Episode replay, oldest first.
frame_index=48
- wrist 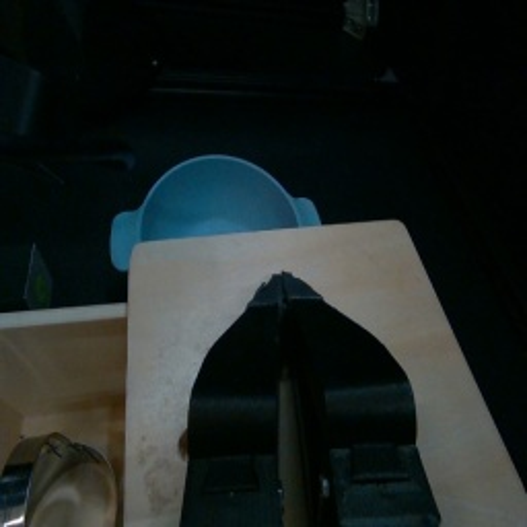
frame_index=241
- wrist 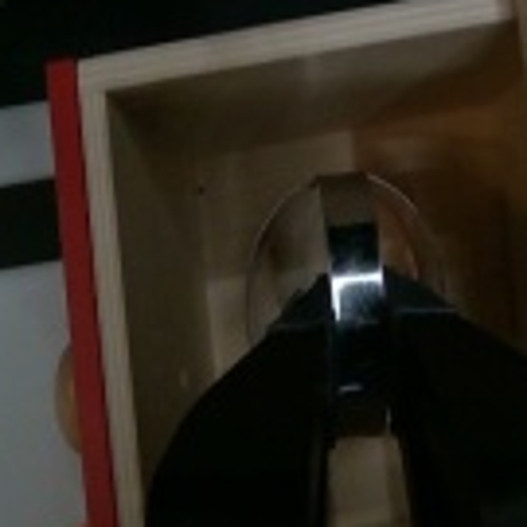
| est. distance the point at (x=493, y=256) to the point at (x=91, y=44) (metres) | 0.159 |
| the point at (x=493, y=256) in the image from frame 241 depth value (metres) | 0.208 |
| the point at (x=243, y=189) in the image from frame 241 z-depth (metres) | 0.218 |
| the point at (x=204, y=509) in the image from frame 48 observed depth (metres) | 0.064 |
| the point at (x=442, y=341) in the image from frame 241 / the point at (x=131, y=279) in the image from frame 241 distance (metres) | 0.075 |
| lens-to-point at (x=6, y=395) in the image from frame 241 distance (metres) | 0.233 |
